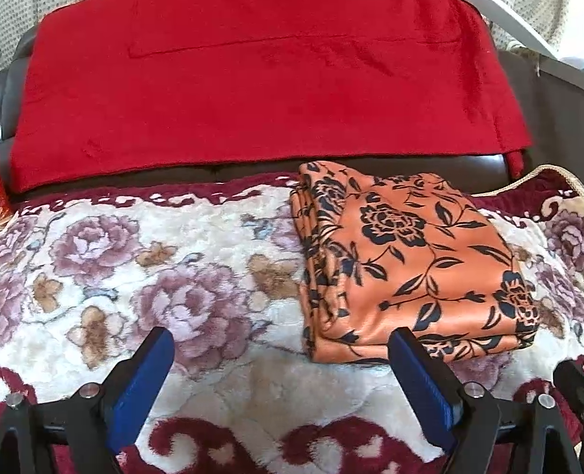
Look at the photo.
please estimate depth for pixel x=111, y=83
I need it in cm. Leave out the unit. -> 46.4
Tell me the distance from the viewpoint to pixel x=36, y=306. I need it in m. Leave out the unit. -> 0.234
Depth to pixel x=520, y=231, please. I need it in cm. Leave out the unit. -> 44.5
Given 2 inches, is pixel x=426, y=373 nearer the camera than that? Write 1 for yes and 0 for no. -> 0
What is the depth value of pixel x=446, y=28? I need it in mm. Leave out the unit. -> 479
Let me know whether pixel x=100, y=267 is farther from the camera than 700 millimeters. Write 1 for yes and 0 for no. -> 0
